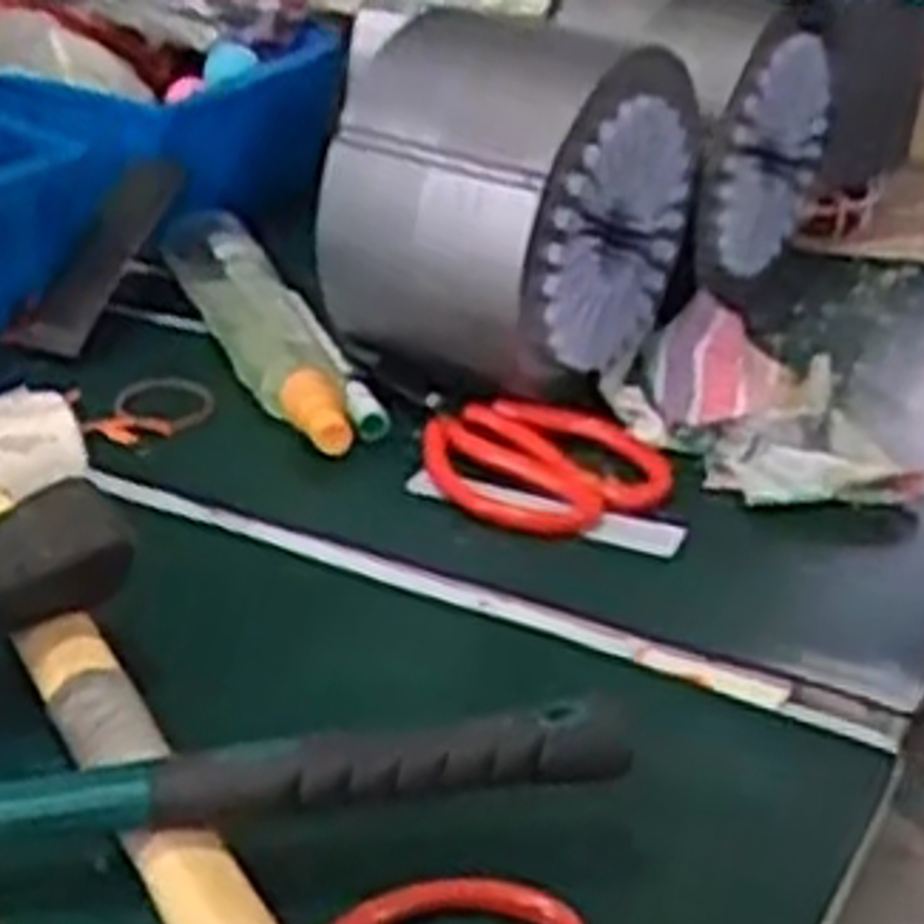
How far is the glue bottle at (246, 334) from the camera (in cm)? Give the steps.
Opposite edges: (177, 219), (350, 449)
Actual size ≈ 13.0 cm
Size in the image = √((350 − 177)² + (449 − 219)²) = 288 px
Focal length ≈ 1760 px
Depth = focal length × actual size / size in the image = 1760 × 13.0 / 288 = 79.4 cm
